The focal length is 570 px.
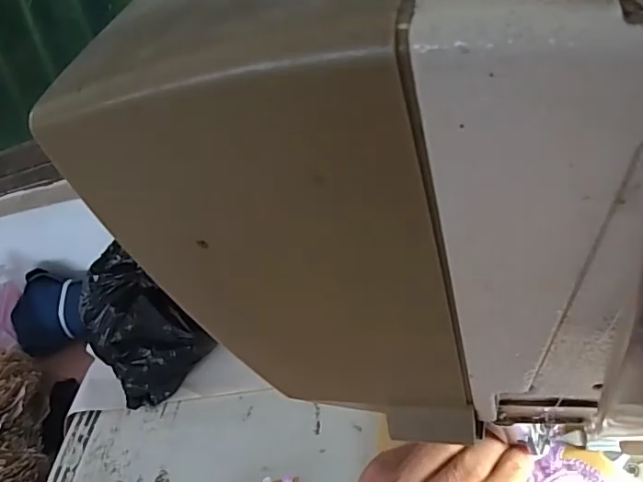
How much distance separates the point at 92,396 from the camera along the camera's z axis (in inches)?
25.42

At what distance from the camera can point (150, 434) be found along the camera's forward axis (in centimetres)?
58.3

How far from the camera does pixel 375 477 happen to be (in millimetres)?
267

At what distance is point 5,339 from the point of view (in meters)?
0.821
